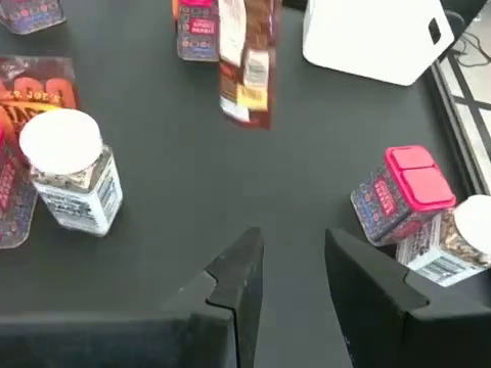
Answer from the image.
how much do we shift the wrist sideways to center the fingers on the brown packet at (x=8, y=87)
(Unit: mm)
Looks like 181 millimeters to the left.

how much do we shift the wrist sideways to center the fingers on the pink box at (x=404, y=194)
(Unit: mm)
Looks like 110 millimeters to the right.

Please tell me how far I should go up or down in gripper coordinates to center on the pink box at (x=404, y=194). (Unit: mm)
It's 50 millimeters down.

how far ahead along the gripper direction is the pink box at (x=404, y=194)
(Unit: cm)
16.3 centimeters ahead.

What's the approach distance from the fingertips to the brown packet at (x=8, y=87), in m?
0.136 meters in the pointing direction.

